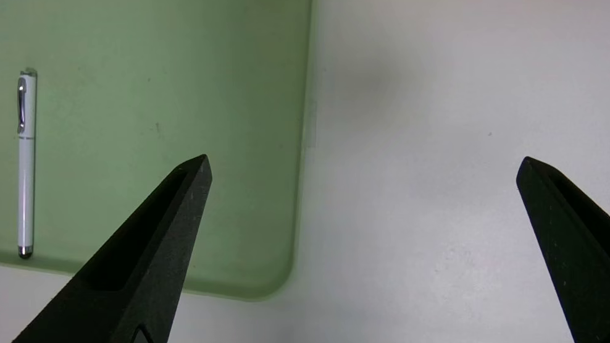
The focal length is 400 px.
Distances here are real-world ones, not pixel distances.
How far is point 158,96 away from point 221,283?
142 millimetres

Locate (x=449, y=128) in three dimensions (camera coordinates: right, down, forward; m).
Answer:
(0.097, -0.029, 0.266)

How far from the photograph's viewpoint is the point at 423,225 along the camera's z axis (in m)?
0.271

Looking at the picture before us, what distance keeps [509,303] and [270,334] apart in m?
0.170

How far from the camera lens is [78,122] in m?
0.304

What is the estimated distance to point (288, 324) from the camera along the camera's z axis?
0.944ft

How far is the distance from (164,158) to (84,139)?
0.063m

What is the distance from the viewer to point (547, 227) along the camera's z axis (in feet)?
0.341

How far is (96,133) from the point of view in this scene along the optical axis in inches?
11.90

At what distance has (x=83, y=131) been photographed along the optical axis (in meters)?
0.304

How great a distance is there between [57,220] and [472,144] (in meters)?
0.306

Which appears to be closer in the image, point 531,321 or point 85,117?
point 531,321

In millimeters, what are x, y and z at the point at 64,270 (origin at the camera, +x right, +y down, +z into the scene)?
(-182, 75, 310)

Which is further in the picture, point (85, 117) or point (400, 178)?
point (85, 117)

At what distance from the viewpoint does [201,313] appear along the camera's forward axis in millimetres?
298

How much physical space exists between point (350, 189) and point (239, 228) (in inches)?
3.33

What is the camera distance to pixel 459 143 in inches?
10.45

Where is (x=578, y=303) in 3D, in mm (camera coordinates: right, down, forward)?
(64, 31, 88)

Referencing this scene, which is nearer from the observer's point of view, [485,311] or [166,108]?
[485,311]

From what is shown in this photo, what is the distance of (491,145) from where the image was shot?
0.262 metres

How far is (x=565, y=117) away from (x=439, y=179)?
0.090 metres
